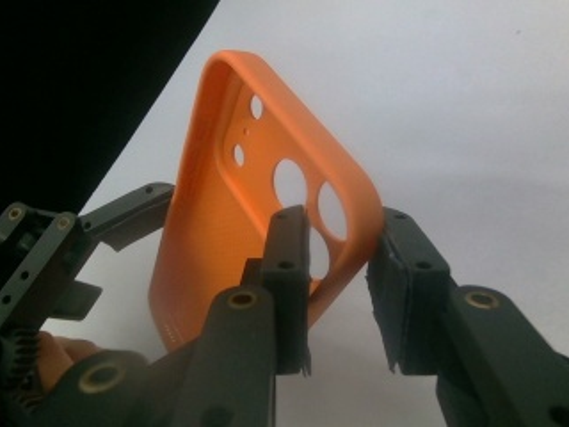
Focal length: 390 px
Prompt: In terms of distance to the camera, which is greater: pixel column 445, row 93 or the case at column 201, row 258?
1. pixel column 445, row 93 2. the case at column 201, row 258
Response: 1.

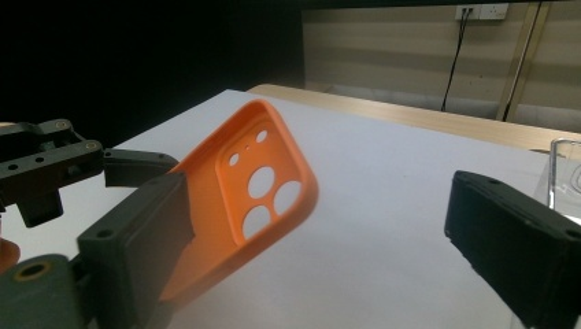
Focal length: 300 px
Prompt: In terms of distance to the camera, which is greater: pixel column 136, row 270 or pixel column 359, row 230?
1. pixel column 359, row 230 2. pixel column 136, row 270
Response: 1.

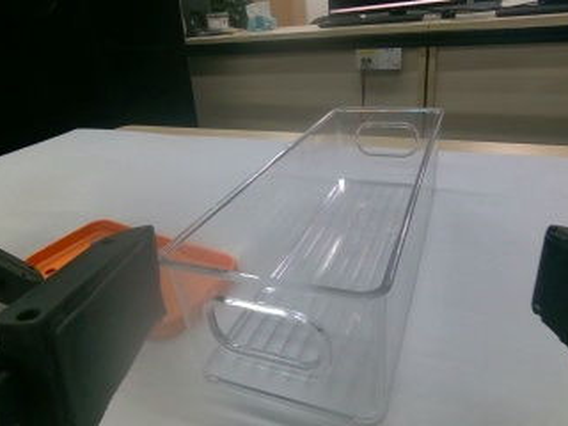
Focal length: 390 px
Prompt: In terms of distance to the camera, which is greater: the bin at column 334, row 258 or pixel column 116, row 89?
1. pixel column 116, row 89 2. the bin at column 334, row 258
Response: 1.

